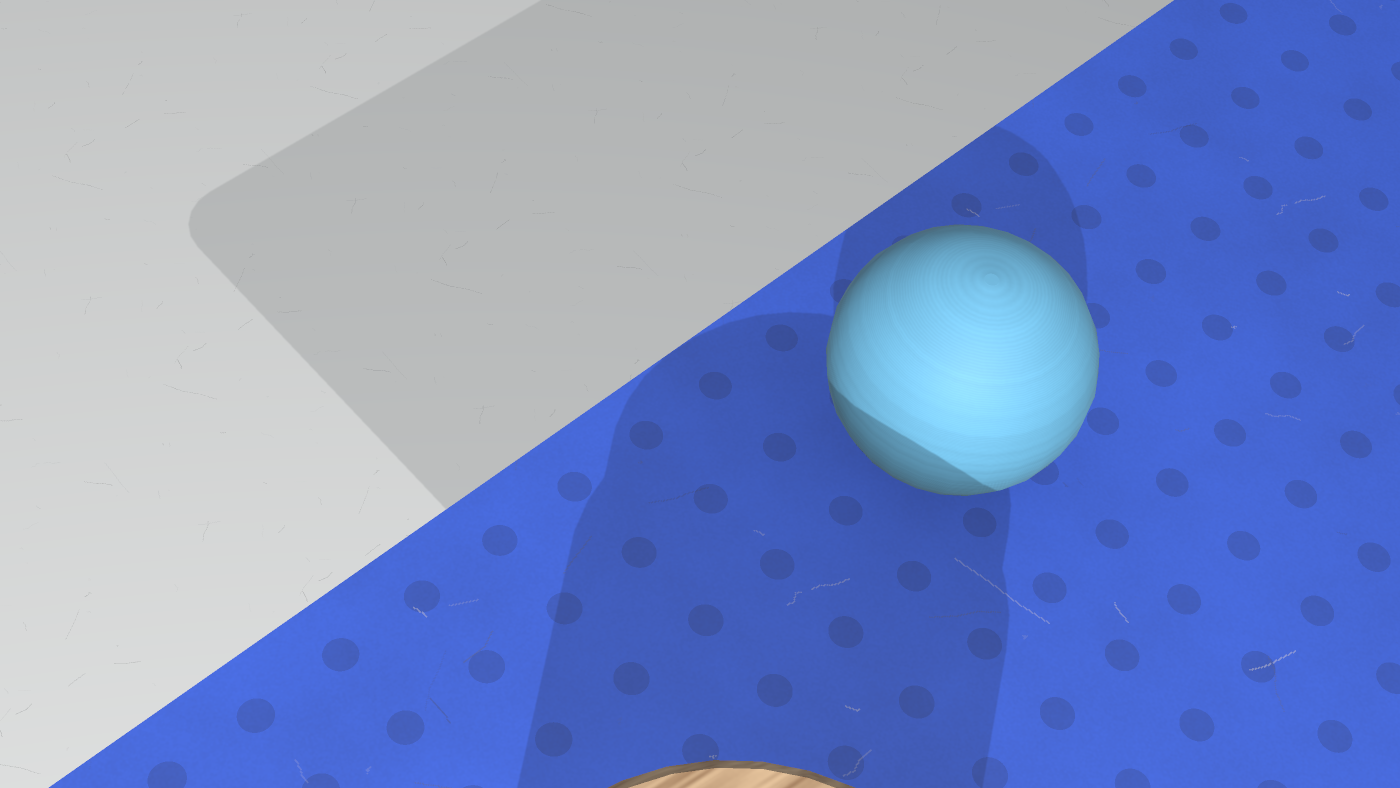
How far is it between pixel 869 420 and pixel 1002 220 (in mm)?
95

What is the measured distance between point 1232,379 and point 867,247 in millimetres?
89

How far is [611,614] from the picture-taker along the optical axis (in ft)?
1.423

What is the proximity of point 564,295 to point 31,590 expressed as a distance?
0.365 m

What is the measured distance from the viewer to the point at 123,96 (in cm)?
137.1

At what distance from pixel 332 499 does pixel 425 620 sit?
2.660 ft

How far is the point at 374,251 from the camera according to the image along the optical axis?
4.346ft

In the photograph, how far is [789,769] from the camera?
292mm

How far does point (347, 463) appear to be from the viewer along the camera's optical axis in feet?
4.062

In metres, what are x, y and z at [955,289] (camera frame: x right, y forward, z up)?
(0.051, 0.419, 0.021)

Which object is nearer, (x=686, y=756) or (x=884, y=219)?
(x=686, y=756)

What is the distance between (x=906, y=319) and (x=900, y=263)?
14mm

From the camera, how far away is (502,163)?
1374 mm

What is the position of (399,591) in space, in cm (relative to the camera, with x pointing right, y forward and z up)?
(-6.1, 43.2, -4.0)

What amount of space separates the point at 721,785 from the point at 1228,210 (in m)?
0.275

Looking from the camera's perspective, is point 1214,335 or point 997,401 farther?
point 1214,335

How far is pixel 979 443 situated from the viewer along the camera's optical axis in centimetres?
42.1

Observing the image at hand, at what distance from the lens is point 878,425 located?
0.427 m

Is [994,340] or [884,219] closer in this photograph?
[994,340]

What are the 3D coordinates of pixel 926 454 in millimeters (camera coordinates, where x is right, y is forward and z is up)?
(45, 425, -12)

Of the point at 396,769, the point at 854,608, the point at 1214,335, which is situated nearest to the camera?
the point at 396,769

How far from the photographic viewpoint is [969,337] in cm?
41.6

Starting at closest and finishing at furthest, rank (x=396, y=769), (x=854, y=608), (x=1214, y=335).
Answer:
(x=396, y=769)
(x=854, y=608)
(x=1214, y=335)
